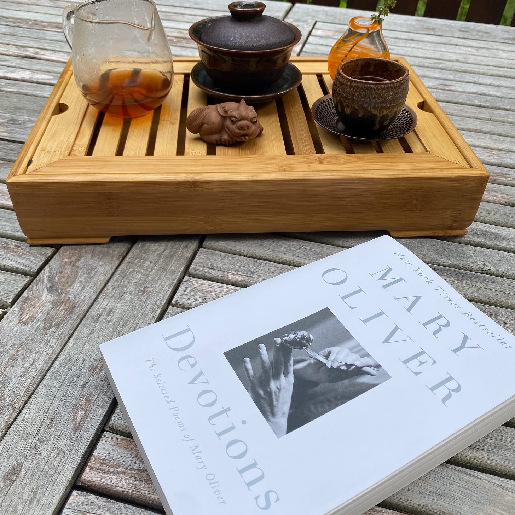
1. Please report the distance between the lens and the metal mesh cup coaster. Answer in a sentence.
The range from the camera to the metal mesh cup coaster is 0.702 m.
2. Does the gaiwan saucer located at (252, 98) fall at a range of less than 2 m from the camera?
Yep
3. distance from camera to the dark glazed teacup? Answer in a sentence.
The depth of the dark glazed teacup is 0.652 m.
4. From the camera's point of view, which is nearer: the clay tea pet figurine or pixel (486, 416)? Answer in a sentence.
Of the clay tea pet figurine and pixel (486, 416), the one in front from the camera's view is pixel (486, 416).
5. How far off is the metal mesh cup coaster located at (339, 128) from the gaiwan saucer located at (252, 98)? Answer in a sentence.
The gaiwan saucer located at (252, 98) and the metal mesh cup coaster located at (339, 128) sit about 0.088 m from each other.
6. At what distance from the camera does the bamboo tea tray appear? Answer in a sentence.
The distance from the camera to the bamboo tea tray is 0.629 m.
